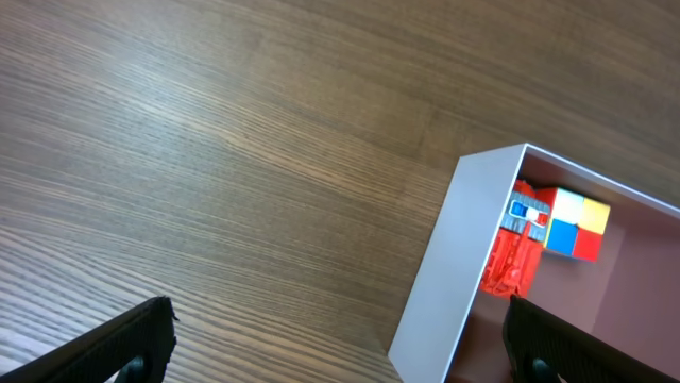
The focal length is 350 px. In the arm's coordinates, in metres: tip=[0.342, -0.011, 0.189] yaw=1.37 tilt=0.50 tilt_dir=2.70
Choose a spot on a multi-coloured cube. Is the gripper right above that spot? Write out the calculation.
Multi-coloured cube: pixel (579, 216)
Where the gripper would land: (309, 238)
Offset right in the picture ≈ 0.210 m
Offset up in the picture ≈ 0.021 m
Picture right, in the arm's axes = (cos(yaw), sin(yaw)) = (cos(1.37), sin(1.37)) = (0.199, 0.980)
Picture up, in the arm's axes = (-sin(yaw), cos(yaw)) = (-0.980, 0.199)
Move = offset right · picture right + offset up · picture up = 0.210 · (0.199, 0.980) + 0.021 · (-0.980, 0.199) = (0.021, 0.210) m
Target = tip + move = (0.342, -0.011) + (0.021, 0.210) = (0.363, 0.199) m
Length of the move = √(0.021² + 0.210²) = 0.211 m
Lined up (within 0.02 m)? 0.211 ≥ 0.02, so no
